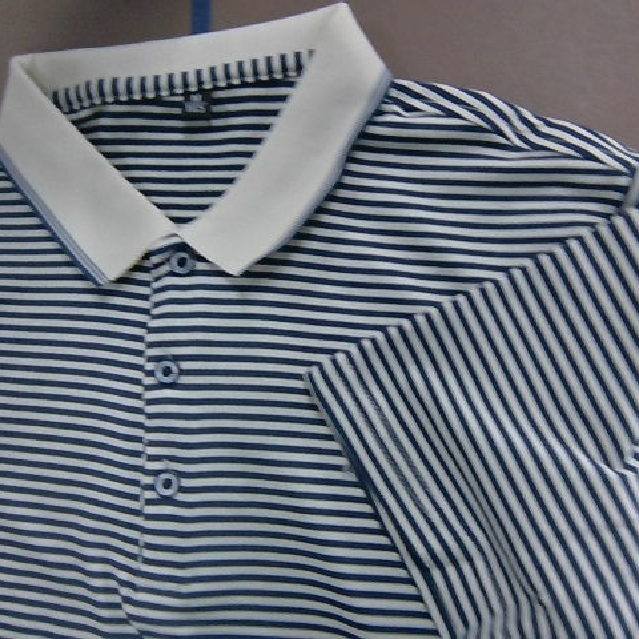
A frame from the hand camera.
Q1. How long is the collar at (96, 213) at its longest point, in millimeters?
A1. around 167 millimeters

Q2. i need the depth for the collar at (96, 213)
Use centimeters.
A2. around 28.8 centimeters

